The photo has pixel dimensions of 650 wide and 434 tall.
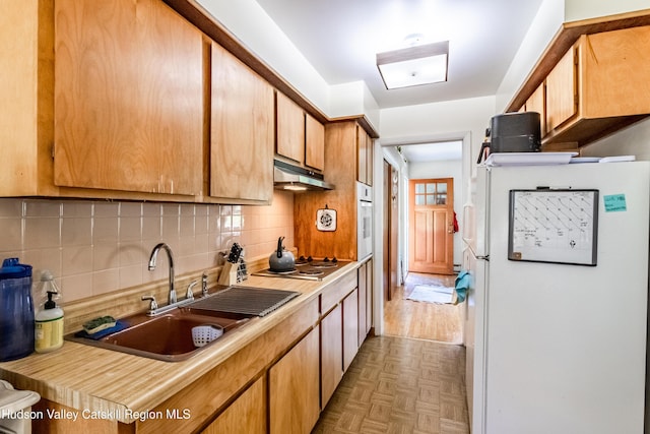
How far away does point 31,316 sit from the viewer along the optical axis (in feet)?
2.99

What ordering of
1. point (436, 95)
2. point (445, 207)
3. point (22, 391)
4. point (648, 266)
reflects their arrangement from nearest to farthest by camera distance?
1. point (22, 391)
2. point (648, 266)
3. point (436, 95)
4. point (445, 207)

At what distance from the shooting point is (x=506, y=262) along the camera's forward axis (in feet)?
4.60

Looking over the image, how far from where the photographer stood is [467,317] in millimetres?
2086

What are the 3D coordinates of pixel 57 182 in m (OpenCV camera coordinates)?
(-0.72, -0.09, 0.81)

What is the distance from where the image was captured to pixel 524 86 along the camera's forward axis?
194 cm

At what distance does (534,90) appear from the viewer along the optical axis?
6.39 ft

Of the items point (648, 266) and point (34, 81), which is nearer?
point (34, 81)

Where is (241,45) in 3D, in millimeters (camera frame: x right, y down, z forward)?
(-414, -849, 1478)

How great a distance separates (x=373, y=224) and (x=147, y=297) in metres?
2.41

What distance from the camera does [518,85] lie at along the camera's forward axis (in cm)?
208

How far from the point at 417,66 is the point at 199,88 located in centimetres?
155

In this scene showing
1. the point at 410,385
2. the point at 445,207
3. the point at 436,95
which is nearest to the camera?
the point at 410,385

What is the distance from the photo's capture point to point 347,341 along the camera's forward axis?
2354mm

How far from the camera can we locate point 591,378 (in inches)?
50.6

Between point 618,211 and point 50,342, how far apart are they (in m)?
2.15

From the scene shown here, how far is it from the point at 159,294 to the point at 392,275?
3713 millimetres

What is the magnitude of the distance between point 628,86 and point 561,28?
1.24 ft

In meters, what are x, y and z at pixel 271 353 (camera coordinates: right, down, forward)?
(-0.23, 0.58, 1.28)

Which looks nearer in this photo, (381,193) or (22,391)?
(22,391)

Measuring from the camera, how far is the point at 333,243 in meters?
2.72

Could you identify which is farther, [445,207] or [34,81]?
[445,207]

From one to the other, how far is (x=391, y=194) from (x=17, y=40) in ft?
12.9
